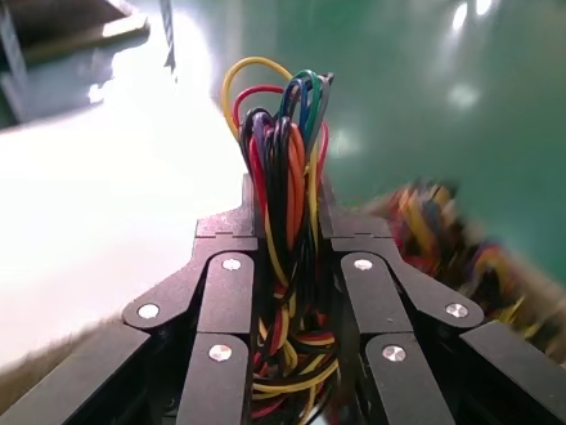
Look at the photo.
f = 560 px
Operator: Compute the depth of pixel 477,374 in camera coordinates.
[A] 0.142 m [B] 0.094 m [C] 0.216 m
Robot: [B] 0.094 m
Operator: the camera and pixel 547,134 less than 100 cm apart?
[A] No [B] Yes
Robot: [A] No
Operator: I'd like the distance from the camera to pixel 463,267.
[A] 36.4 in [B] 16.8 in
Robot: [B] 16.8 in
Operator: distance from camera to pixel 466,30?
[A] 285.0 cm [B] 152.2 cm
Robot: [A] 285.0 cm
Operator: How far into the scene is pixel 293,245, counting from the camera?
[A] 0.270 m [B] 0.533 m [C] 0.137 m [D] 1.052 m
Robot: [C] 0.137 m
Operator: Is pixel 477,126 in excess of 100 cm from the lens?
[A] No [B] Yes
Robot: [B] Yes
